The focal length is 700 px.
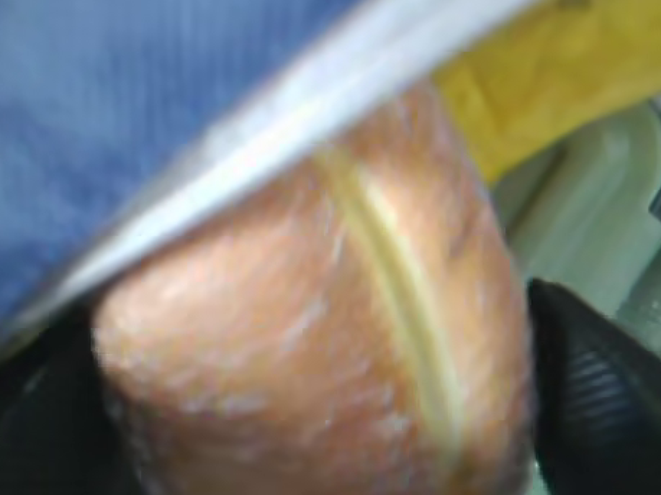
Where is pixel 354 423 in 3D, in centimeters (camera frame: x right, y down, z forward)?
(0.3, 2.1, 8.5)

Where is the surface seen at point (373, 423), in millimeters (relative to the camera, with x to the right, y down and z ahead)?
(5, 21, 85)

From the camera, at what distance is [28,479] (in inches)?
3.38

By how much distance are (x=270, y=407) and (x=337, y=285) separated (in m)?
0.02

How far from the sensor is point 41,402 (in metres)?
0.09

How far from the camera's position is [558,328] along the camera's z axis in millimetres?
104

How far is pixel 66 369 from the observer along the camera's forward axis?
0.10m

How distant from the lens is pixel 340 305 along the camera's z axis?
0.267 ft

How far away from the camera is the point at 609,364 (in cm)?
9.2

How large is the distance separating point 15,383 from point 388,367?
45mm

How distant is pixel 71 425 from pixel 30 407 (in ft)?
0.04

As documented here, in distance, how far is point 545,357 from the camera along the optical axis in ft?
0.36

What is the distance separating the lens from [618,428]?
0.09 m

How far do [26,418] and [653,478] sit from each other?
71 millimetres

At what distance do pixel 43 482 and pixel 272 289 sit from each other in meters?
0.04

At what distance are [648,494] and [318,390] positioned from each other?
1.49 inches

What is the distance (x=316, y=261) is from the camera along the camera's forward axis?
80mm

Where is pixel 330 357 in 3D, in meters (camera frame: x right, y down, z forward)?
(0.000, 0.013, 0.082)
